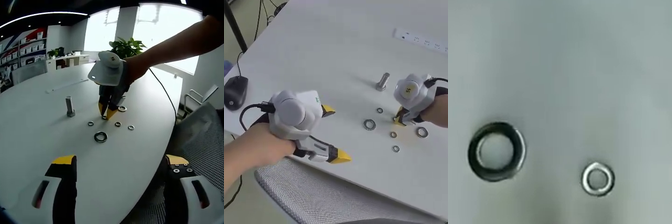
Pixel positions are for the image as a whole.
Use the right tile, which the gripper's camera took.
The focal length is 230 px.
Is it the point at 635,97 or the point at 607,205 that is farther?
the point at 635,97

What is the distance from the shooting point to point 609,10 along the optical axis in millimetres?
181

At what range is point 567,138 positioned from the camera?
0.136 meters

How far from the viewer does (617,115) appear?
5.57 inches

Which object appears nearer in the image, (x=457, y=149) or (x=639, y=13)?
(x=457, y=149)

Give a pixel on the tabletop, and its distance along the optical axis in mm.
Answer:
(652, 21), 177 mm

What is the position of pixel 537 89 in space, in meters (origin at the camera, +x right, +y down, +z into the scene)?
(-0.014, -0.014, 0.150)

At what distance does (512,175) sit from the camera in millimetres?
126

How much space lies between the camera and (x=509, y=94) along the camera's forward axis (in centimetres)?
14.9

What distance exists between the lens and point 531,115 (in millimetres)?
143

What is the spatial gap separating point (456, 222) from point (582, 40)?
0.483 ft

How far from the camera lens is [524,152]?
132 millimetres

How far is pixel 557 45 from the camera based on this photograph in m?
0.165

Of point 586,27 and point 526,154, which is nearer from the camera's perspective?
point 526,154

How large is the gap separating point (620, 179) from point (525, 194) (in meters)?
0.055

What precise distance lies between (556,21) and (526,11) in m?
0.028

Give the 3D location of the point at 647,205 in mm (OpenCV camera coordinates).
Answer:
(50, 52, 119)

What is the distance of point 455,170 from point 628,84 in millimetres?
123
